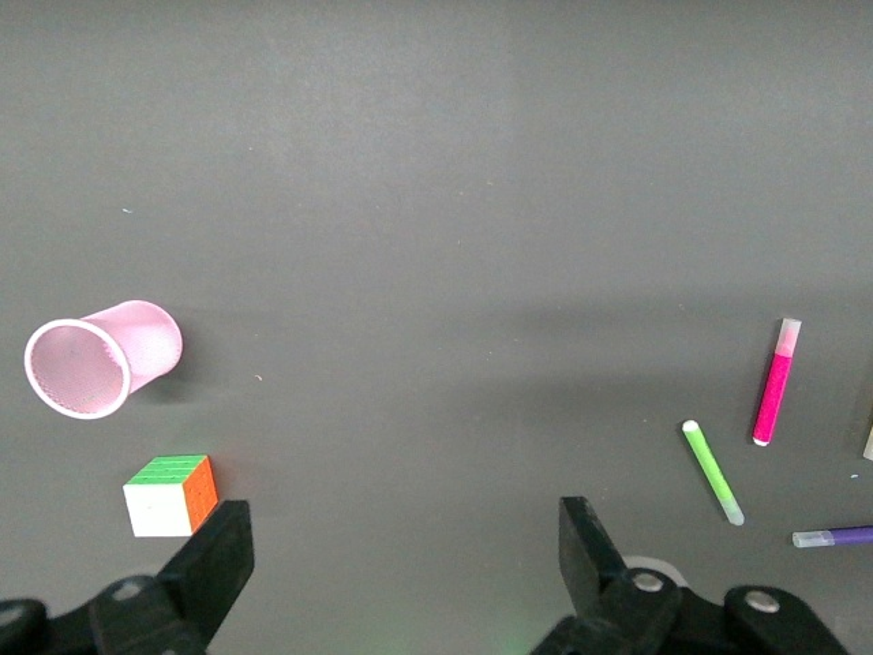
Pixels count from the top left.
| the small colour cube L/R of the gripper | left |
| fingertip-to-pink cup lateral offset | left: 31.3 centimetres |
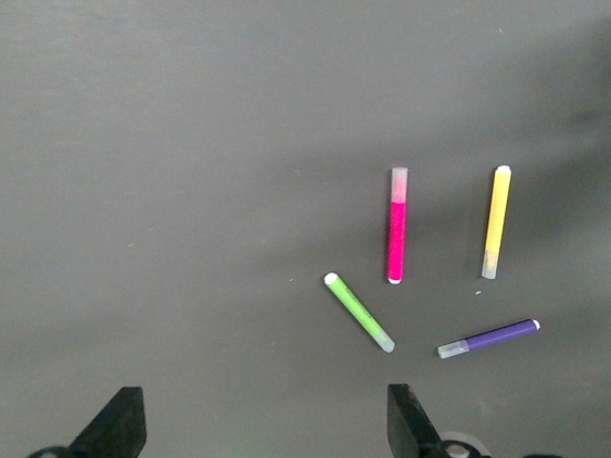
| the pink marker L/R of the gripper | right |
